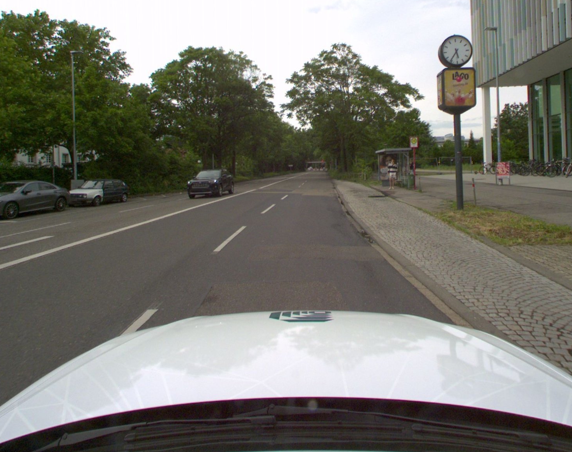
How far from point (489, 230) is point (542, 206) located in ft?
15.9

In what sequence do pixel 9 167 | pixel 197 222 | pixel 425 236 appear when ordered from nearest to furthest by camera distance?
pixel 425 236 < pixel 197 222 < pixel 9 167

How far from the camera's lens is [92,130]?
71.0ft

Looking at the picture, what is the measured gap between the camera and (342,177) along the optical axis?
146 feet

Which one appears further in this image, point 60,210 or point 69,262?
point 60,210

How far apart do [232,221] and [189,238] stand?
278cm

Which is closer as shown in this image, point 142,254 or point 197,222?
point 142,254

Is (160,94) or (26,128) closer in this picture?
(26,128)

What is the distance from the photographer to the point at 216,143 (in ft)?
148

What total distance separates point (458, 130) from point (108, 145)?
21.4 meters

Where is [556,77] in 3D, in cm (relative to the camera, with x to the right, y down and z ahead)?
(2316, -1240, 3014)

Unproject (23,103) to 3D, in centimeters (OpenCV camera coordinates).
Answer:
(-1872, -862, 2653)

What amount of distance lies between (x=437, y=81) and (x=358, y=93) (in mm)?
30485

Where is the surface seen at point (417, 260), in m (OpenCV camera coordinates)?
(2.16, 0.54, 6.29)

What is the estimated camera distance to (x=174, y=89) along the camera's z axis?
3702cm

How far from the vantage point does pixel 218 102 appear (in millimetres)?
37524

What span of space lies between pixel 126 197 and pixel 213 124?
20.1m

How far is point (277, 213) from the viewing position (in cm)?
1307

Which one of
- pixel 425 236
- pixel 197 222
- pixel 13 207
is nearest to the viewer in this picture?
pixel 425 236

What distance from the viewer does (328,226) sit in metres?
10.4

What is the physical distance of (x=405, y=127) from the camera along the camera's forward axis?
55.1m

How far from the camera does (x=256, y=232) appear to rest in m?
9.41

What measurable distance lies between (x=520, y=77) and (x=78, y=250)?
114ft
